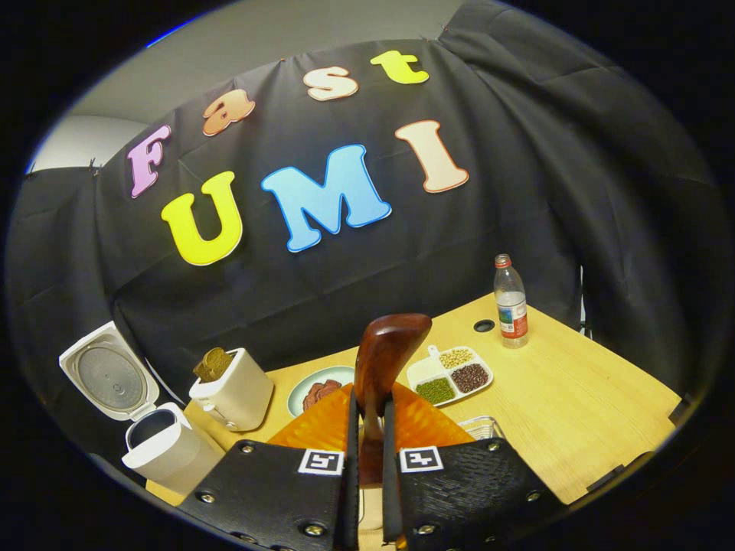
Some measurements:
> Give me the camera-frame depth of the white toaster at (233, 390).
44.3 centimetres
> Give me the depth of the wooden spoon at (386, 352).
9.2 centimetres
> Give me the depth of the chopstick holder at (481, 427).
28.7 centimetres
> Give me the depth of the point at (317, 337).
81.7 centimetres
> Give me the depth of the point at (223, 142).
64.8 centimetres
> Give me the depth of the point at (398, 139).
70.4 centimetres
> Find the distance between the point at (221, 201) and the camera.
69.9 centimetres
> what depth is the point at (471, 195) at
74.4 centimetres
